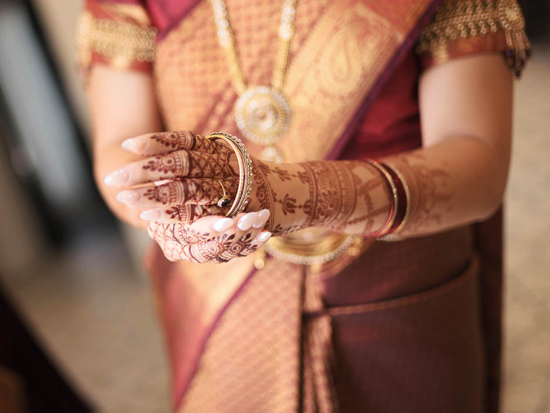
the circular gold pendant at (262, 115) width, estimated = 5.7 cm.
